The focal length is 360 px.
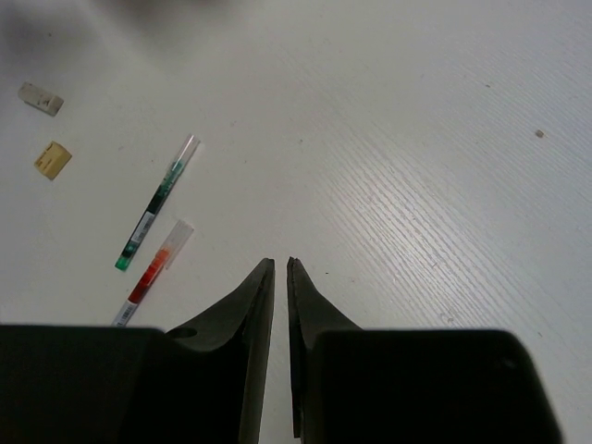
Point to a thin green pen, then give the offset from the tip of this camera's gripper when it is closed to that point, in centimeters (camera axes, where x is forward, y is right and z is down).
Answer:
[155,204], offset (18.6, -12.4, -3.8)

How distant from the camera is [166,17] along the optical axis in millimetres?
393

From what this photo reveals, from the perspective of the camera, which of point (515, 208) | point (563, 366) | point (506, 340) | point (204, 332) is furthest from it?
point (515, 208)

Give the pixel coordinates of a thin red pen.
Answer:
[153,272]

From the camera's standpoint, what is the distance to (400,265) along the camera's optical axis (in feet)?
0.91

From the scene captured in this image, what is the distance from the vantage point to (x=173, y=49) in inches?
14.95

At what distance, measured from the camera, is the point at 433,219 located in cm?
28.0

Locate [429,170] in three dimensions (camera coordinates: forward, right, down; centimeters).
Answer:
(28.9, 10.6, -4.5)

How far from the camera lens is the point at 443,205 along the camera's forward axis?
0.28m

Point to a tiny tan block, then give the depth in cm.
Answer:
(52,160), 37.0 cm

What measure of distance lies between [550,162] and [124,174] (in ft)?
1.23

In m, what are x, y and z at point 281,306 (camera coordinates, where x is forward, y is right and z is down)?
(0.293, -0.012, 0.064)

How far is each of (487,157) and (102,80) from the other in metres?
0.40

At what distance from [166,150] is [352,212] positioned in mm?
192

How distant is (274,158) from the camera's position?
1.061 ft

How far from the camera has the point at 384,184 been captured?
0.29 meters

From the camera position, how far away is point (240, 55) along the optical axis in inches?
14.08

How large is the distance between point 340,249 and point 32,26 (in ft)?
1.55

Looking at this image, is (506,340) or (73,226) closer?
(506,340)

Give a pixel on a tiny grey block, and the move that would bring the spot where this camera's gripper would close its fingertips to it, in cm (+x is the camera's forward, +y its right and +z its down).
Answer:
(42,98), offset (24.6, -27.5, -15.9)

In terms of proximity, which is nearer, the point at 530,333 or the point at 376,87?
the point at 530,333
